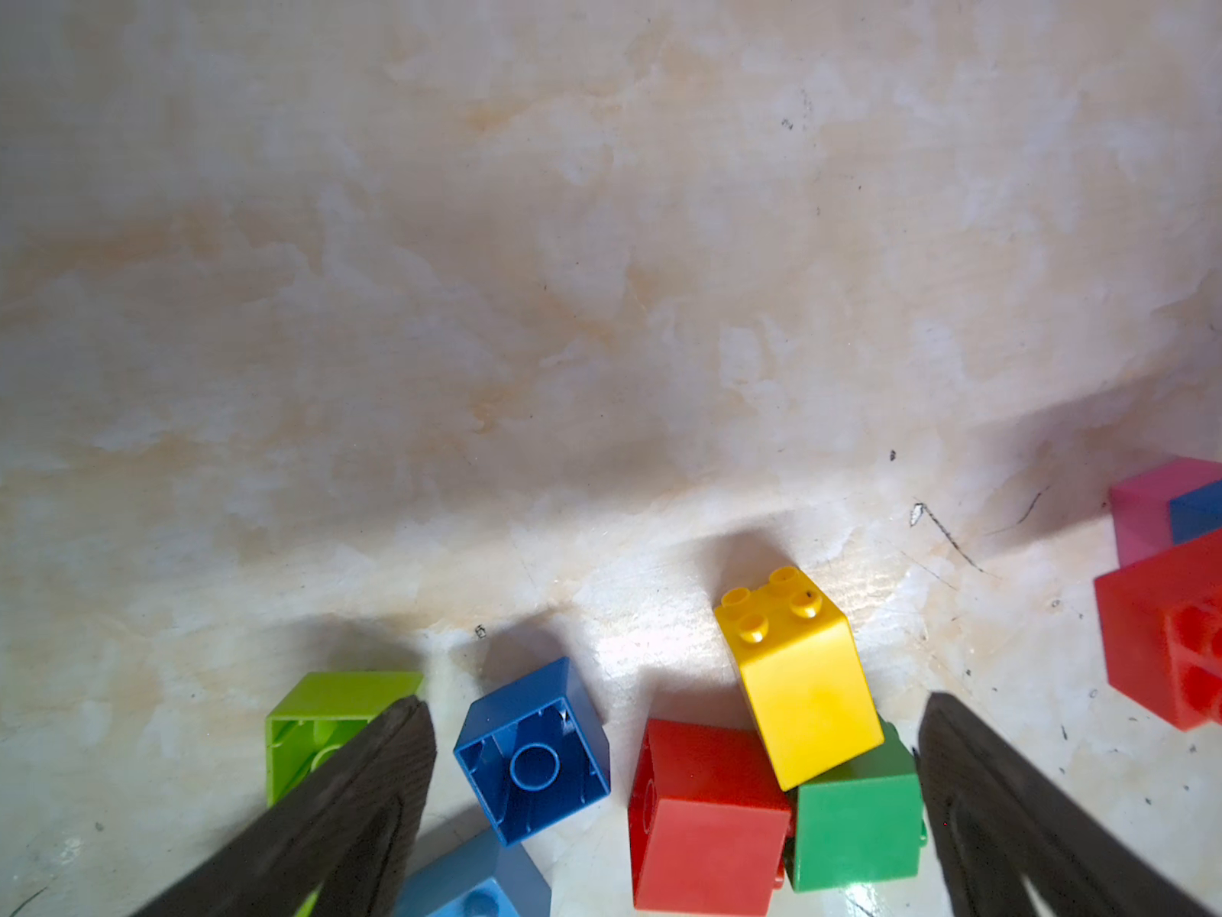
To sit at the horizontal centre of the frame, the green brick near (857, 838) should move left.
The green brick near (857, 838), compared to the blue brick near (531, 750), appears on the right side in the image.
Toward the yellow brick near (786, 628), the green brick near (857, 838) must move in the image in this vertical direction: up.
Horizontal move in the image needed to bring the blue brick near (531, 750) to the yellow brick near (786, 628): right.
